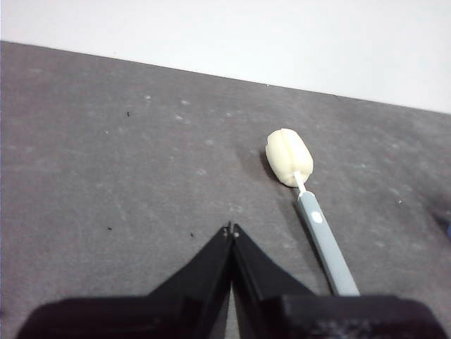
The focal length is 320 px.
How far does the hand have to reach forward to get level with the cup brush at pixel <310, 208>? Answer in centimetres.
18.9
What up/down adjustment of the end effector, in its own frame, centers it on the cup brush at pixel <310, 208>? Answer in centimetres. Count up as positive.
-8.6
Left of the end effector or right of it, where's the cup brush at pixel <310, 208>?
right
